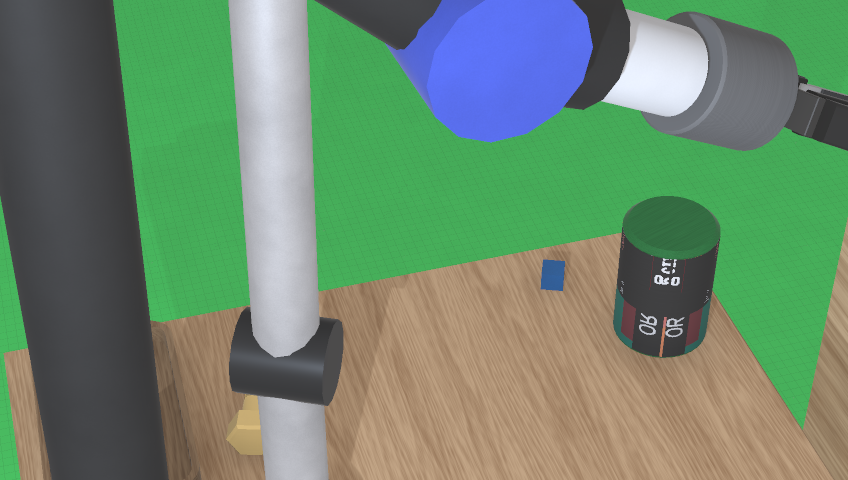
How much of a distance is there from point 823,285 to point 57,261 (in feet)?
6.190

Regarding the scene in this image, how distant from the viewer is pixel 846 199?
8.554 feet

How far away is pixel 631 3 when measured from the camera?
3.063 m

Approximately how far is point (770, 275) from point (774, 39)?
1.680 meters

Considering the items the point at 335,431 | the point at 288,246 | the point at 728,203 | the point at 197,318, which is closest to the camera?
the point at 288,246

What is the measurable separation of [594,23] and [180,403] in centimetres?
58.3

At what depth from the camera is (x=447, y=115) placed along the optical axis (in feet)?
2.319

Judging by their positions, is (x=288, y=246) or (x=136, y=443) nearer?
(x=136, y=443)

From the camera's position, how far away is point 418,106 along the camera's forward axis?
9.215 feet

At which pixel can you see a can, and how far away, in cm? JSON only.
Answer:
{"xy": [665, 276], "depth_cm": 121.7}

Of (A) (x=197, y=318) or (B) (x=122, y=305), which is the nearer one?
(B) (x=122, y=305)

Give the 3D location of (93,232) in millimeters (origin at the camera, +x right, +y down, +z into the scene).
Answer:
(-146, -3, 720)

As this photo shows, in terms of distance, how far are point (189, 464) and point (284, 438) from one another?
0.575 feet

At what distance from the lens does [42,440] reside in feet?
3.885

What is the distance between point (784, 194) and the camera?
2.618m

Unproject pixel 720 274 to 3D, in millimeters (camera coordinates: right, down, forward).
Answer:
(450, 52, 2468)

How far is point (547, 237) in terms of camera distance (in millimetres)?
2537

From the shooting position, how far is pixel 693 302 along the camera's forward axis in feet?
4.065
